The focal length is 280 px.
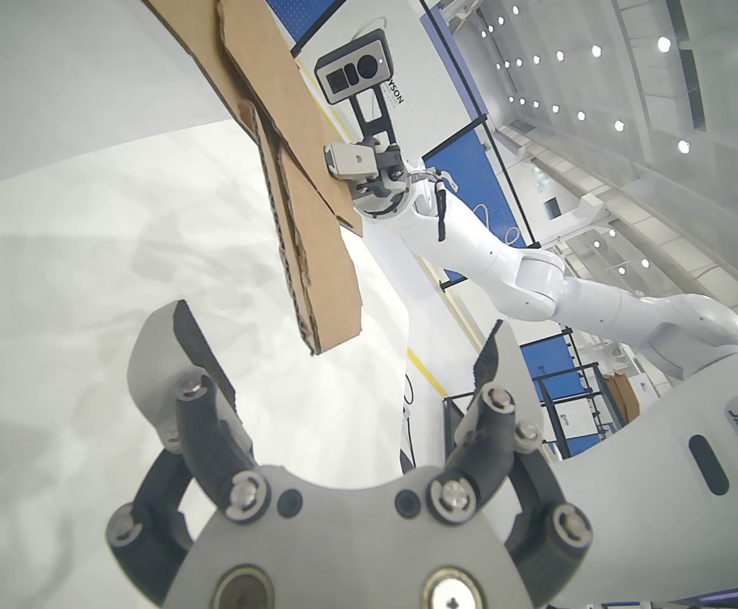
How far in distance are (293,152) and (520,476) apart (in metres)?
0.146

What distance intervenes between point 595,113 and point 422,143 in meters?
4.241

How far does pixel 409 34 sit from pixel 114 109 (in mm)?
2306

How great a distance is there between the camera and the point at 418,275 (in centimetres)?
305.9

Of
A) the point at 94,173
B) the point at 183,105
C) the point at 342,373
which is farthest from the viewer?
the point at 183,105

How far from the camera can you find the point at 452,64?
2.146m

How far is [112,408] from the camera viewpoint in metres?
0.194

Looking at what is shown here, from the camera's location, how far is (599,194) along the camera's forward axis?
4.714 metres

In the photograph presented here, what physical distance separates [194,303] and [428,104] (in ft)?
9.438

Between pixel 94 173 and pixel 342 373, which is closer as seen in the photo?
pixel 94 173

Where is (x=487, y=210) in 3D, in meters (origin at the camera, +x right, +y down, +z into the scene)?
(1.390, -1.020, 2.800)

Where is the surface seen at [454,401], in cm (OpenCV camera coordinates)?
(89.2, 80.5, 239.1)

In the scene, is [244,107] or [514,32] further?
[514,32]

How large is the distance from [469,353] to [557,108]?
5353mm

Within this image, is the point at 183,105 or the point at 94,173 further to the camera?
the point at 183,105

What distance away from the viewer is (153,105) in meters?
1.052

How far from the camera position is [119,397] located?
0.657ft

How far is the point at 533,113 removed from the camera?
5.585m

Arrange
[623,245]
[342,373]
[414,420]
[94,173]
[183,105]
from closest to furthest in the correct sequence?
[94,173], [342,373], [183,105], [414,420], [623,245]

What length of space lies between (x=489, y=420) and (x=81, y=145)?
1251 mm

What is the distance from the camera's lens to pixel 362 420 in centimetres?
44.1

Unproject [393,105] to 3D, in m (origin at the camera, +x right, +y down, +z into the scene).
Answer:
(0.373, -1.848, 2.442)

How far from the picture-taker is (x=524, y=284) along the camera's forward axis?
42.4cm
